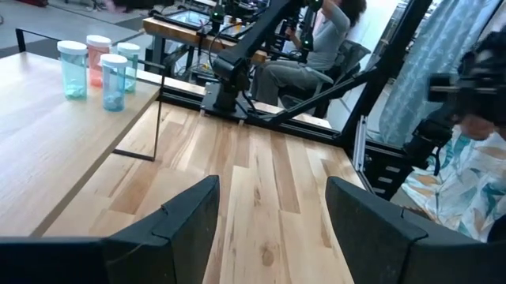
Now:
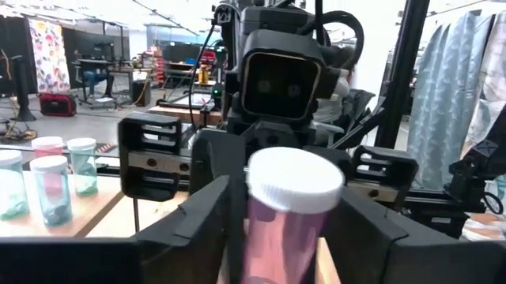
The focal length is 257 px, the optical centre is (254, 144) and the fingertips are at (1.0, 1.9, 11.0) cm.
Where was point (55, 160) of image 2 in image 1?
[119, 59]
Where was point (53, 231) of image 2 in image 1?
[111, 116]
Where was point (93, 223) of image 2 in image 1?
[138, 116]
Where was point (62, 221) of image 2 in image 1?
[118, 109]
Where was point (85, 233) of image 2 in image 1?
[133, 124]
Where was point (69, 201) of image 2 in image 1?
[122, 95]
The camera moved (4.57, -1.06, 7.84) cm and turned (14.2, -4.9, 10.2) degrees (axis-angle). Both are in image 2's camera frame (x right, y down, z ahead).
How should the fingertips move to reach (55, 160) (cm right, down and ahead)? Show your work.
In image 1: (119, 59)
Lens distortion: small
Corrected for the turn = (119, 59) rotated by (-14.2, 4.9, -10.2) degrees = (144, 148)
Parallax in x = 144 - 55 = 89 px
Pixels from centre = 144 - 254 = -110 px
Depth = (focal length * move right - pixels from centre * move ahead) / parallax = (257 * 4.57 - (-110) * 7.84) / 89 = (1174.49 - (-862.4)) / 89 = 2036.89 / 89 = 22.9 cm
Right of the camera ~ -18.0 cm
Down from the camera ~ 1.5 cm
Offset = (right, down, depth) - fingertips = (-18.0, 1.5, 22.9) - (1.0, 1.9, 11.0) = (-19.0, -0.4, 11.9) cm
If I closed now, would that point be between the fingertips? no
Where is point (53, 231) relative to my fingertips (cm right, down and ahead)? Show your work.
In image 1: (111, 116)
Lens distortion: small
Corrected for the turn = (111, 116) rotated by (-14.2, 4.9, -10.2) degrees = (140, 203)
Parallax in x = 140 - 53 = 87 px
Pixels from centre = 140 - 254 = -114 px
Depth = (focal length * move right - pixels from centre * move ahead) / parallax = (257 * 4.57 - (-114) * 7.84) / 87 = (1174.49 - (-893.76)) / 87 = 2068.25 / 87 = 23.8 cm
Right of the camera ~ -18.9 cm
Down from the camera ~ 8.2 cm
Offset = (right, down, depth) - fingertips = (-18.9, 8.2, 23.8) - (1.0, 1.9, 11.0) = (-19.9, 6.3, 12.8) cm
If I closed now, would that point be between the fingertips? no
